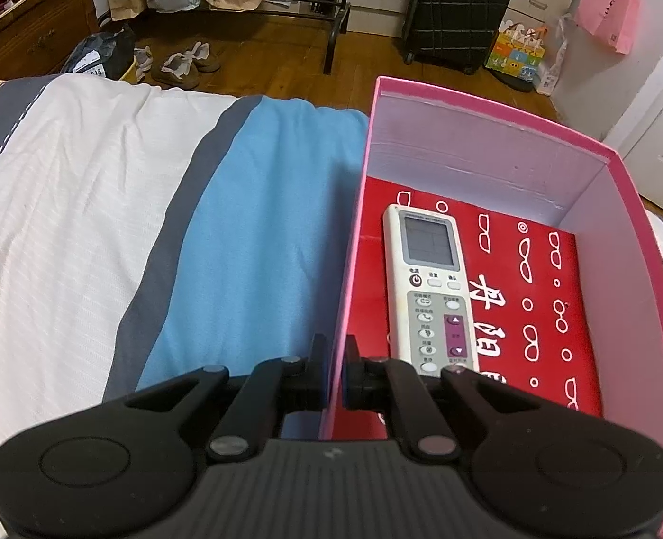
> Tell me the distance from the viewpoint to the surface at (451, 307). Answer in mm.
213 millimetres.
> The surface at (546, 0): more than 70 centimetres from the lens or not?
Yep.
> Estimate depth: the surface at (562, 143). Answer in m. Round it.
0.22 metres.
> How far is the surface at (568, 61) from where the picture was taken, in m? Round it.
1.14 metres.
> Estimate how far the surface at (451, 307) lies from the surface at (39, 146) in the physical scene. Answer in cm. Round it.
45 centimetres.
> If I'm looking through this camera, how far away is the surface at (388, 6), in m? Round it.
1.18 metres.
